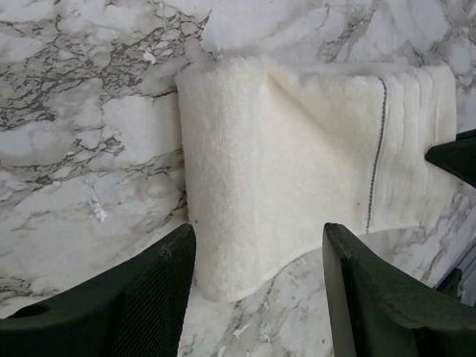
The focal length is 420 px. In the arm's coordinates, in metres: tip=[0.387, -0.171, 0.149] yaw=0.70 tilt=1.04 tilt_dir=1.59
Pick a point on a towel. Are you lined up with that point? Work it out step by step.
Towel: at (307, 137)
Where the gripper would land if it went straight down: (93, 190)
Gap right in the picture ≈ 0.135 m
Gap up in the picture ≈ 0.027 m
Picture right, in the arm's axes = (cos(yaw), sin(yaw)) = (cos(0.70), sin(0.70)) = (0.765, 0.644)
Picture up, in the arm's axes = (-sin(yaw), cos(yaw)) = (-0.644, 0.765)
Move = gap right × picture right + gap up × picture up = 0.135 × (0.765, 0.644) + 0.027 × (-0.644, 0.765) = (0.086, 0.108) m
Target = tip + move = (0.387, -0.171) + (0.086, 0.108) = (0.473, -0.063) m
Length of the move = √(0.086² + 0.108²) = 0.138 m
Lined up (within 0.02 m)? 0.138 ≥ 0.02, so no
